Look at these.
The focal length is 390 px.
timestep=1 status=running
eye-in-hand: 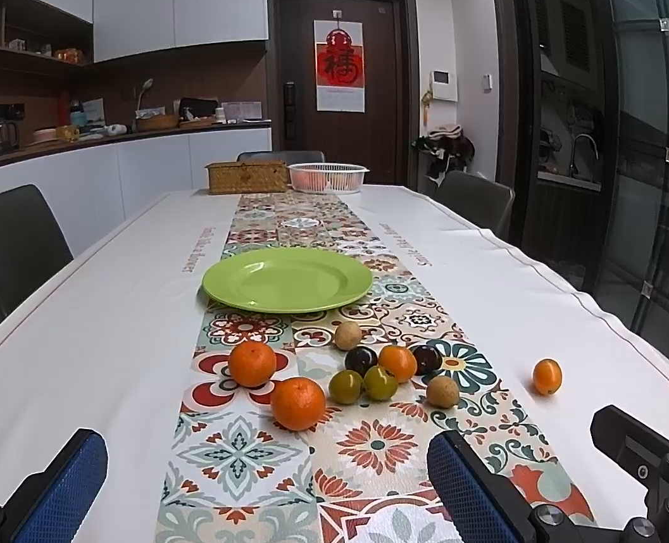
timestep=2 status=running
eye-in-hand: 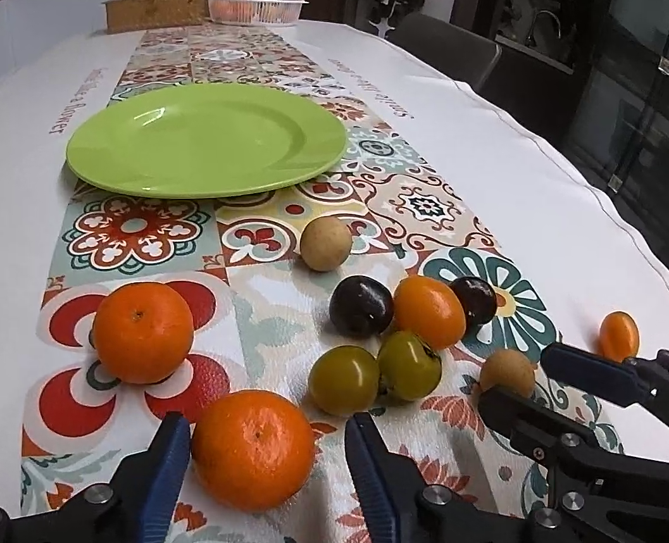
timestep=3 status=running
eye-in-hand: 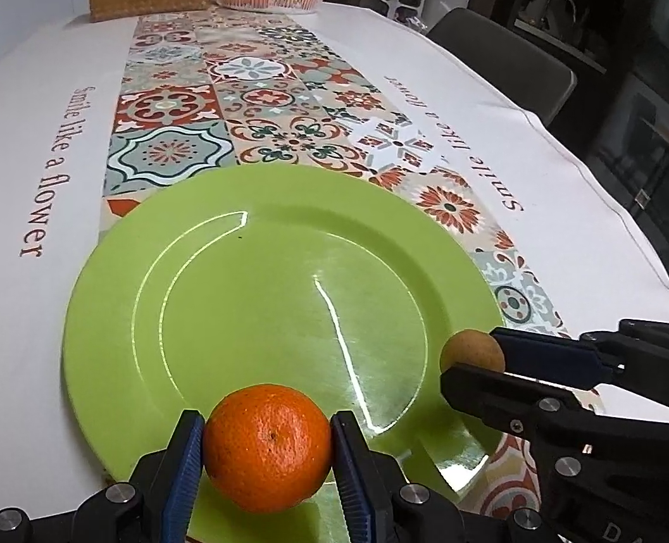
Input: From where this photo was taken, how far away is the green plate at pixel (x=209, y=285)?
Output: Around 7.5 in.
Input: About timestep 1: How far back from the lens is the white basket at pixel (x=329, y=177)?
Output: It's roughly 47.9 in from the lens.
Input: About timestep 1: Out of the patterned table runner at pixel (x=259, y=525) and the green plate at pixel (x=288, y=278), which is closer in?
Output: The patterned table runner, by the look of it.
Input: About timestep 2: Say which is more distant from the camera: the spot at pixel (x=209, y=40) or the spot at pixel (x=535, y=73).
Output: The spot at pixel (x=535, y=73) is further.
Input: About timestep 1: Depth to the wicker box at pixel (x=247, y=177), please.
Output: The depth is 47.6 in.
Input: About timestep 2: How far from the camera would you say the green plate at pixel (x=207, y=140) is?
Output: 11.4 in or so.
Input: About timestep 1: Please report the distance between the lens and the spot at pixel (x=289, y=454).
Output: Around 9.8 in.
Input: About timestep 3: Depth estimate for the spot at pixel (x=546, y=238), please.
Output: That's 12.2 in.
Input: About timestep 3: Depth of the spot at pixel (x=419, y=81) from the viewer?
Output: It's roughly 19.7 in from the lens.
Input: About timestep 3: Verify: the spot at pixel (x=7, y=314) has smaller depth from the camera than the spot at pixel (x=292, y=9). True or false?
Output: true
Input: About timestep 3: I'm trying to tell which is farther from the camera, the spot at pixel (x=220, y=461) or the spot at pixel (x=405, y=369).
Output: I think the spot at pixel (x=405, y=369).
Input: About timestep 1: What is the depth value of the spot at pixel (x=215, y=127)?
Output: That's 80.1 in.
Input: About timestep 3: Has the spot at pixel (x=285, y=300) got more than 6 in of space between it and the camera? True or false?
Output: true
